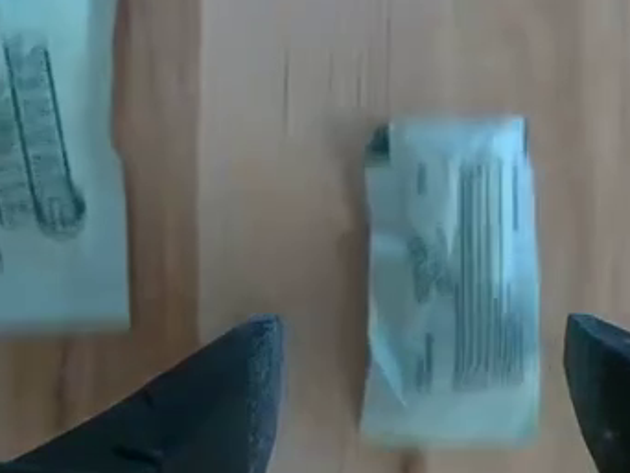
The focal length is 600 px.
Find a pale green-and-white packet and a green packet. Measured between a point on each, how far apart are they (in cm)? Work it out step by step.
Pale green-and-white packet: pixel (452, 389), depth: about 11.2 cm
Green packet: pixel (19, 210), depth: about 10.2 cm
Offset across the image: about 8.2 cm
Depth offset = 11.2 - 10.2 = 1.0 cm
Distance = sqrt(offset across the image^2 + depth offset^2) = sqrt(8.2^2 + 1.0^2) = 8.3 cm
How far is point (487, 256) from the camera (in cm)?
11.1
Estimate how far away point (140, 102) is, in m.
0.106
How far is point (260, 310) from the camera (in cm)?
10.9
